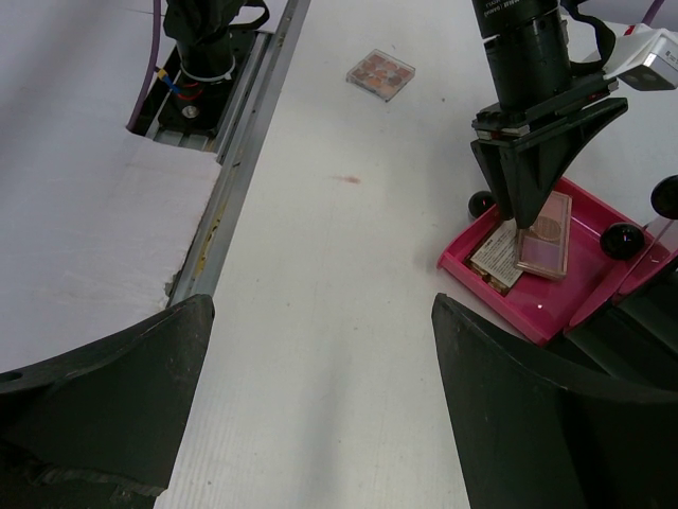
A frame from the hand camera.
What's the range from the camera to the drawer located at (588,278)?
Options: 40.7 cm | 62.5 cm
40.7 cm
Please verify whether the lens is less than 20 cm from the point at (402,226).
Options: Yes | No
No
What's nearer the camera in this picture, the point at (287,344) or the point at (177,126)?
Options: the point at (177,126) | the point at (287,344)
the point at (287,344)
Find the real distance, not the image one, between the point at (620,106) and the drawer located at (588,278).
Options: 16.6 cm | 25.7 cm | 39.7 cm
16.6 cm
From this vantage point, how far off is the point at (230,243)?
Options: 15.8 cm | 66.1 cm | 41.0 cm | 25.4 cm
41.0 cm
